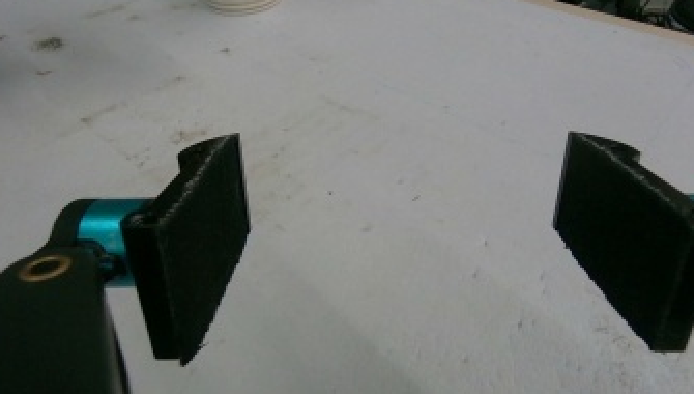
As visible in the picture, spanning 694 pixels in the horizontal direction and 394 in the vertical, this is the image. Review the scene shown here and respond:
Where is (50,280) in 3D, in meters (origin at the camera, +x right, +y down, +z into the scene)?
(-0.043, 0.012, 0.067)

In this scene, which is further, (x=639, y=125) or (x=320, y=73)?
(x=320, y=73)

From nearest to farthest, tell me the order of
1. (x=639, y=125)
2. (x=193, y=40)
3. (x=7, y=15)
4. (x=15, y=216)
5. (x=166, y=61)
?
(x=15, y=216), (x=639, y=125), (x=166, y=61), (x=193, y=40), (x=7, y=15)

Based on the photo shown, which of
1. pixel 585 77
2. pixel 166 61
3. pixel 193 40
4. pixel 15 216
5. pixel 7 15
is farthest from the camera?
pixel 7 15

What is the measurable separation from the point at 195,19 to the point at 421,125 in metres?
0.257

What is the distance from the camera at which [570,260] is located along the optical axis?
0.195 metres

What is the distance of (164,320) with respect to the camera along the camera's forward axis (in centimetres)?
7.9

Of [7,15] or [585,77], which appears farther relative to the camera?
[7,15]

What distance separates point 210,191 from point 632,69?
13.07 inches

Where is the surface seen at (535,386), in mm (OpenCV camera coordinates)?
(67, 67, 158)

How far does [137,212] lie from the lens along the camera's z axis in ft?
0.268

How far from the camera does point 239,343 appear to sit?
178mm

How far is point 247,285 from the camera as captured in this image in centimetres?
19.7

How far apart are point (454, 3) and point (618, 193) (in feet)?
1.221

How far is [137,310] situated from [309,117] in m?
0.151

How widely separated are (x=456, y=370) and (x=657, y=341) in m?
0.092

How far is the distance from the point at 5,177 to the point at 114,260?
0.235 m

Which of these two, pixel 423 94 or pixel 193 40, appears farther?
pixel 193 40

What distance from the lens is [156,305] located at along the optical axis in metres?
0.078

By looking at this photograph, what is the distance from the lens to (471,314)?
0.180 metres

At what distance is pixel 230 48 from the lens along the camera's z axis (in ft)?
1.192

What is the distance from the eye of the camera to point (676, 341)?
8.1 cm

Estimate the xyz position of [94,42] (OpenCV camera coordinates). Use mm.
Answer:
(-214, -131, 385)
